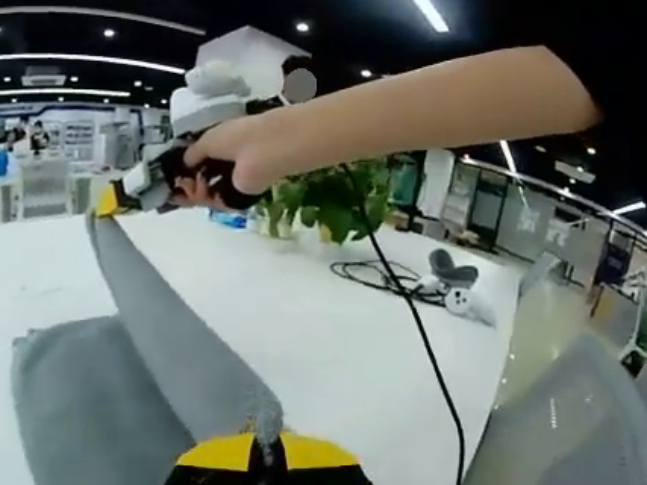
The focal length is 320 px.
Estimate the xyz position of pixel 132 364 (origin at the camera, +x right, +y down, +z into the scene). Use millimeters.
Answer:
(-204, 127, 282)

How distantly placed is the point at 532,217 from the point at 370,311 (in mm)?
6302

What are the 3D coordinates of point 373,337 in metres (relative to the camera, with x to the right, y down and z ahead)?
(0.081, 0.146, 0.486)

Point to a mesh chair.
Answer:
(564,481)

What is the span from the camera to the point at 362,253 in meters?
1.029

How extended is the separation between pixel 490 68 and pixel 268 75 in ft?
13.230

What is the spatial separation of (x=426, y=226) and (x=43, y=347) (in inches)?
129.97

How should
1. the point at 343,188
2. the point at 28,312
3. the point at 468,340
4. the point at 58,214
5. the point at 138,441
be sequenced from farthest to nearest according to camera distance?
the point at 58,214, the point at 343,188, the point at 468,340, the point at 28,312, the point at 138,441

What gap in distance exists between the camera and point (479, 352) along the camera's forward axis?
1.675 ft

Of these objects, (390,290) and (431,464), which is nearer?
(431,464)

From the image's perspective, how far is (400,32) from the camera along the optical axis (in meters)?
3.260

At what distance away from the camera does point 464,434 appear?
0.963 feet

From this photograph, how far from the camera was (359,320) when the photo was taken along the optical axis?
535 millimetres

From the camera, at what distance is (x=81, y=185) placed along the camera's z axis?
2.152 metres

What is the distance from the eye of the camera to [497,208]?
18.898ft

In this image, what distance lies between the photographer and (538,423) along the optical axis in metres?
0.260

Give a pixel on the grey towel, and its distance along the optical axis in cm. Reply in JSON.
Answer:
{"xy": [131, 375], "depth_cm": 26.5}

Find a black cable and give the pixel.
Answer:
(425,337)

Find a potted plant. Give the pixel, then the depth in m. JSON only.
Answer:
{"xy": [329, 200], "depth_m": 0.827}

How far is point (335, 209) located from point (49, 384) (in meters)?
0.714

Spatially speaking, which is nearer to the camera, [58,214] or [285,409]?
[285,409]
